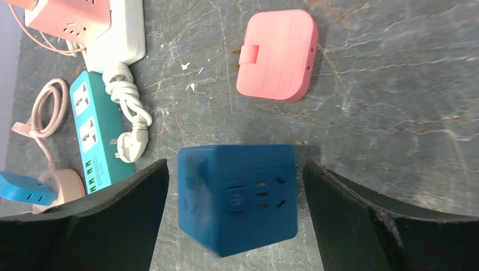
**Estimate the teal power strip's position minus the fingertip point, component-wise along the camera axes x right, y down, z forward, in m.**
(-0.157, -0.031, 0.127)

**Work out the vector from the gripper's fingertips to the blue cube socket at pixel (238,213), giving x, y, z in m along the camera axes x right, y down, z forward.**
(0.002, 0.025, -0.016)

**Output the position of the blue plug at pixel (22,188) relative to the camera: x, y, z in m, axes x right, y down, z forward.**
(-0.254, 0.062, 0.285)

